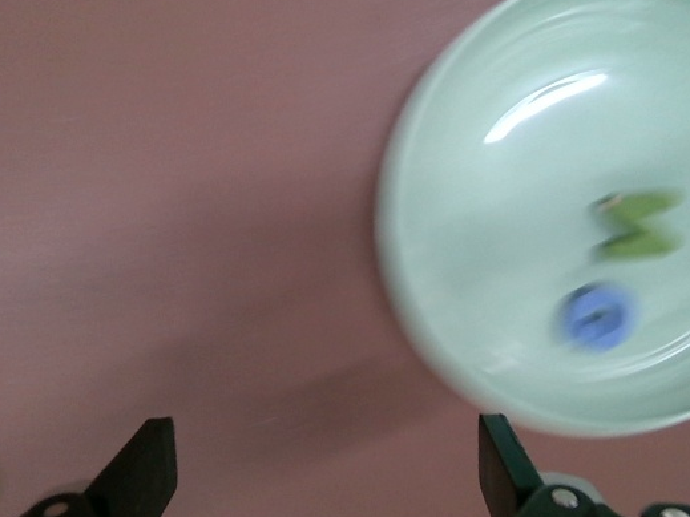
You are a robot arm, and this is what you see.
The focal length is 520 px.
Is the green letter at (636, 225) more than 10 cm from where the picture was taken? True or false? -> true
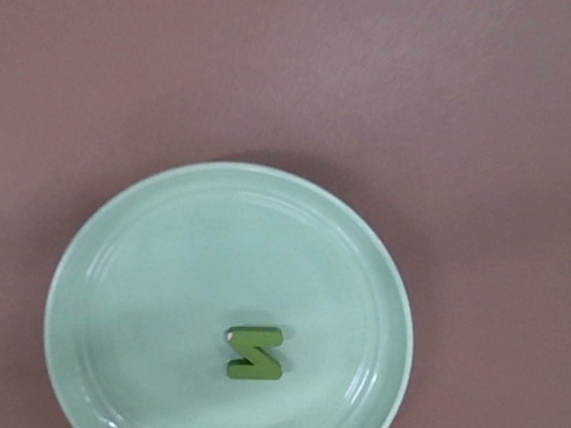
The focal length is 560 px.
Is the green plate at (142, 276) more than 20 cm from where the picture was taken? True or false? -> true
